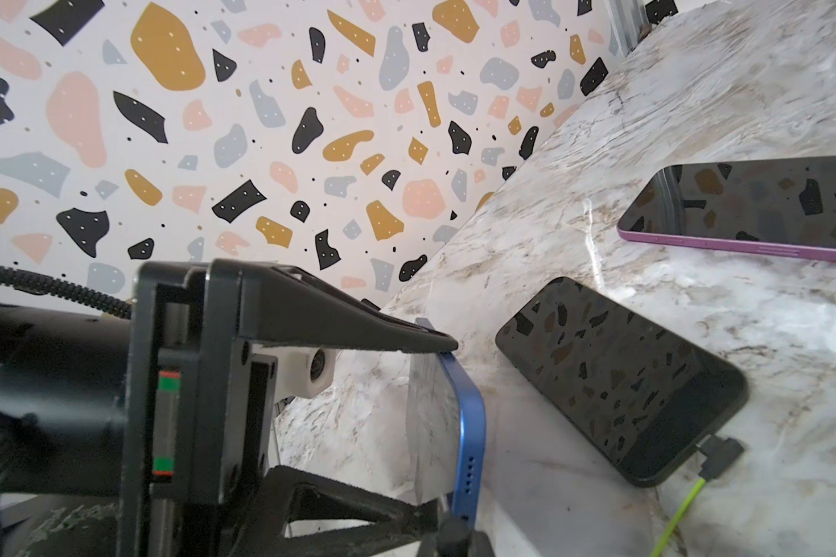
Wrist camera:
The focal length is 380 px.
width of the black smartphone at pixel (643, 391) in scene ... 7.0cm
